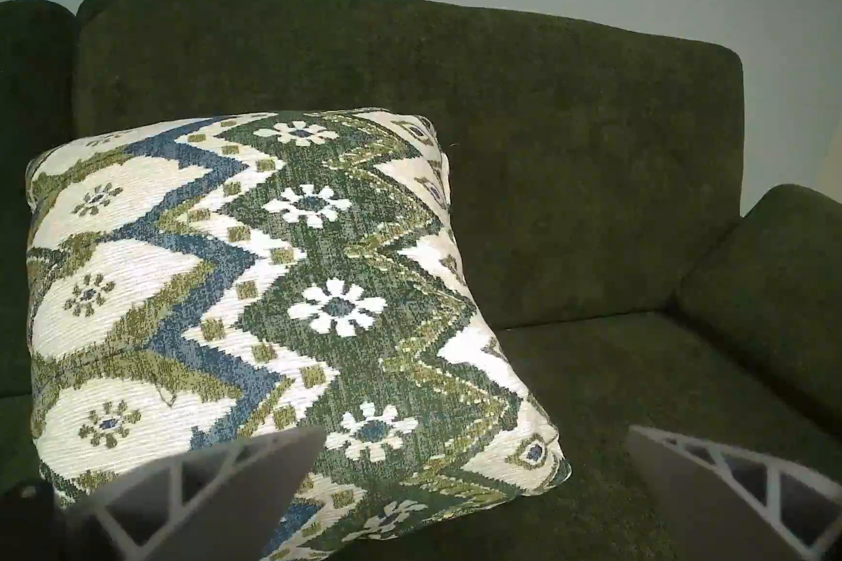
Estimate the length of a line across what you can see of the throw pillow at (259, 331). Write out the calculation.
Physical size ≈ 32.9 cm
Edge pixels: (32, 400), (463, 270)
Size in pixels = √((463 − 32)² + (400 − 270)²) = 450 px
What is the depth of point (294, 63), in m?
0.50
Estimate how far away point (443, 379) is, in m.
0.32
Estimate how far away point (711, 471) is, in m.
0.08
